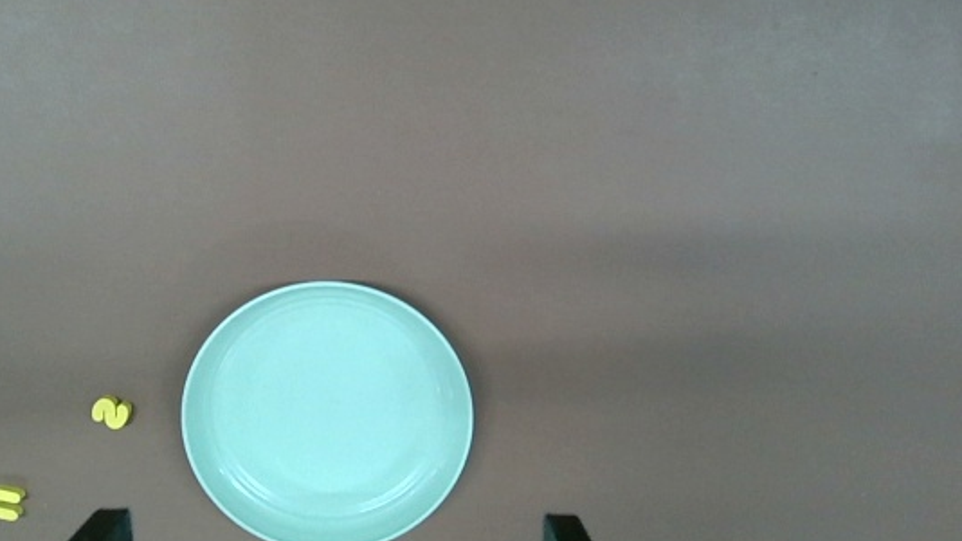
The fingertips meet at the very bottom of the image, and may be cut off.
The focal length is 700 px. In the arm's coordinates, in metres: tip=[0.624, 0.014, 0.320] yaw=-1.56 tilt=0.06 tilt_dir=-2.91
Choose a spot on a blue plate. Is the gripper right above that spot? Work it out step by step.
Blue plate: at (326, 408)
Going straight down, the gripper lands at: (362, 286)
Offset right in the picture ~ -0.027 m
Offset up in the picture ~ -0.092 m
Picture right, in the arm's axes = (cos(yaw), sin(yaw)) = (cos(-1.56), sin(-1.56)) = (0.011, -1.000)
Picture up, in the arm's axes = (-sin(yaw), cos(yaw)) = (1.000, 0.011)
Move = offset right * picture right + offset up * picture up = -0.027 * (0.011, -1.000) + (-0.092) * (1.000, 0.011) = (-0.092, 0.026) m
New position = tip + move = (0.624, 0.014) + (-0.092, 0.026) = (0.532, 0.040) m
Length of the move = sqrt((-0.092)**2 + 0.026**2) = 0.096 m
Lined up (within 0.02 m)? 0.096 >= 0.02, so no
